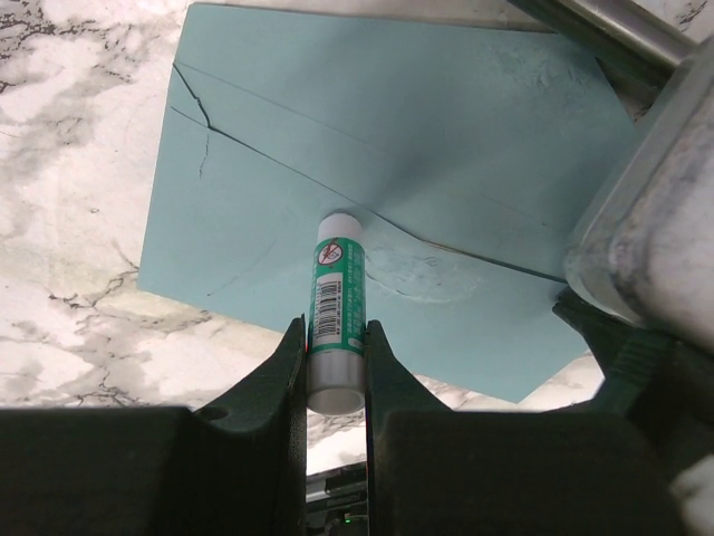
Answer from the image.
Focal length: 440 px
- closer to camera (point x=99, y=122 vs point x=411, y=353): point x=99, y=122
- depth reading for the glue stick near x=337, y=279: 6 inches
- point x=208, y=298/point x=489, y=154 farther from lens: point x=208, y=298
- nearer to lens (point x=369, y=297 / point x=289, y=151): point x=289, y=151
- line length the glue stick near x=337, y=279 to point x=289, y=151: 2 inches
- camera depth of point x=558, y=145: 6 inches
